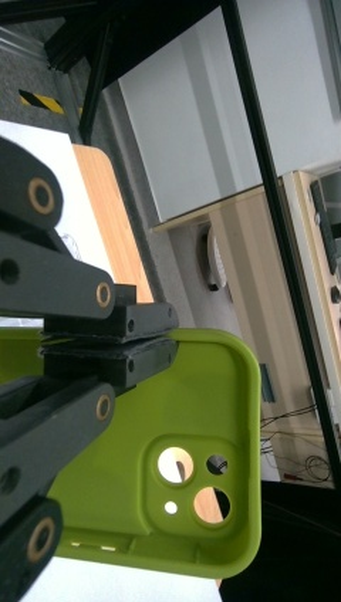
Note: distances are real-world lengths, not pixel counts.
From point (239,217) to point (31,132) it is 114cm.
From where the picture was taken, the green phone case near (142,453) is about 10cm away.
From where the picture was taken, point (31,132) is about 36cm away.
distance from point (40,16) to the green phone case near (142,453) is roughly 145cm
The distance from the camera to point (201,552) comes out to 9cm.
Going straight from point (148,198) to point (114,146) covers 28cm.
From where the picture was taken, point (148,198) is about 154cm away.
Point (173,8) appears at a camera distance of 102cm.
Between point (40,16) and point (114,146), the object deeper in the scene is point (114,146).
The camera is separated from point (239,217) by 138cm.
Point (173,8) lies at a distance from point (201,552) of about 141cm.
